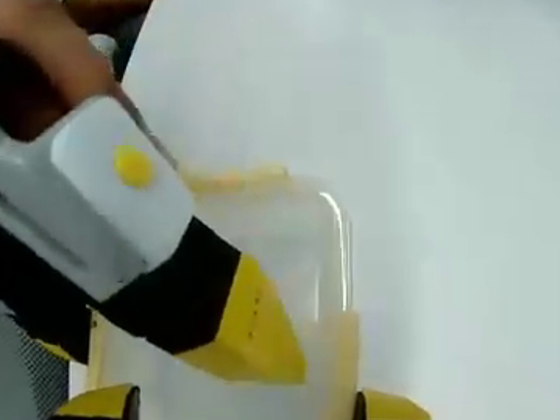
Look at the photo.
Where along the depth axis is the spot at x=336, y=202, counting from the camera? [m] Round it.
0.21 meters
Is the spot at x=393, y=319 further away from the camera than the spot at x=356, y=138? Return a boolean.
False
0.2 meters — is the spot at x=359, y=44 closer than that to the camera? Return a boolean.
False
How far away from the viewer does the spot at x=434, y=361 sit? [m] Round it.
0.16 meters
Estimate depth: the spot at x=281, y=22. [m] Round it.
0.29 meters
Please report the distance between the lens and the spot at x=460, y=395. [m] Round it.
0.15 meters
